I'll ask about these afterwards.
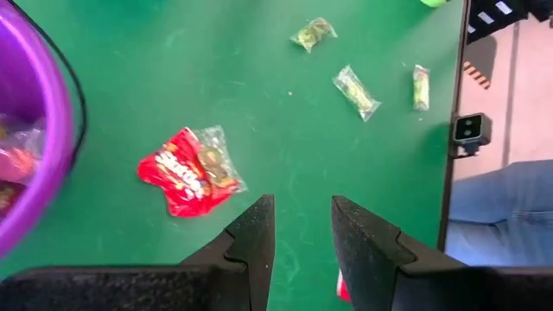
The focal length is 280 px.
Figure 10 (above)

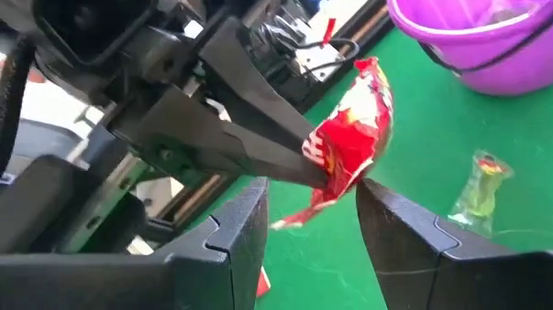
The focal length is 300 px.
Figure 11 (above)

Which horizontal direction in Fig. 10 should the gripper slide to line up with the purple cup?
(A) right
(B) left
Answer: B
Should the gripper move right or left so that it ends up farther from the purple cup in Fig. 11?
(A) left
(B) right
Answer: A
